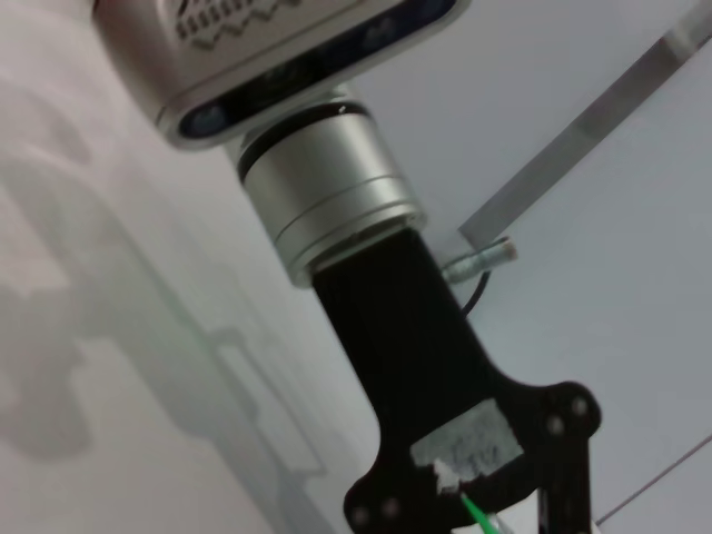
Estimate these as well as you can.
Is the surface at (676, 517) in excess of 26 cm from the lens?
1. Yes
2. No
1

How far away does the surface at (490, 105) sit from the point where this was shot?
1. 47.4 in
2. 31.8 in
2

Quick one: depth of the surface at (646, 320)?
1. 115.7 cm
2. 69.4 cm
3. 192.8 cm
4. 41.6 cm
2

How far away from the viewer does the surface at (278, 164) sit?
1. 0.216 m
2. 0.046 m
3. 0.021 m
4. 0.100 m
1

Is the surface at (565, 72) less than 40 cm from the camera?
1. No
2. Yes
1

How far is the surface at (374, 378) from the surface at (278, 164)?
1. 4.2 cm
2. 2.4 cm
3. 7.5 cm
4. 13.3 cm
3

